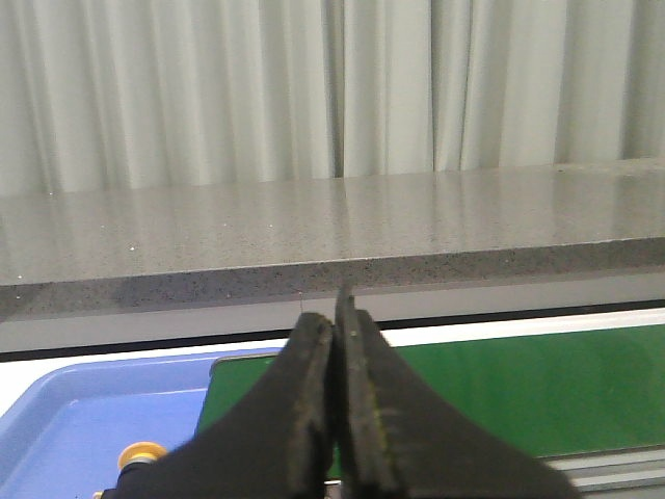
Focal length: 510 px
Q1. How far away does the button at (141, 454) sit from the point where this was shot?
A1. The distance from the camera to the button at (141, 454) is 38.0 centimeters.

Q2. Is the blue tray at (74, 416) more in the foreground than the green belt at (520, 385)?
A2. No

Q3. I need to know which is nearer the camera, the spot at pixel (319, 384) or the spot at pixel (217, 272).
A3. Of the spot at pixel (319, 384) and the spot at pixel (217, 272), the one in front from the camera's view is the spot at pixel (319, 384).

Q4. Is the spot at pixel (636, 145) nearer than 200 centimeters to the camera or not?
A4. Yes

Q5. Which is farther from the spot the photo was taken from, the spot at pixel (643, 151) or the spot at pixel (109, 290)?
A5. Of the spot at pixel (643, 151) and the spot at pixel (109, 290), the one farther from the camera is the spot at pixel (643, 151).

Q6. Range to the spot at pixel (315, 88)?
A6. The range from the camera to the spot at pixel (315, 88) is 112.4 centimeters.

Q7. depth from camera for the spot at pixel (394, 432)
A7. The image puts the spot at pixel (394, 432) at a depth of 6.9 centimeters.

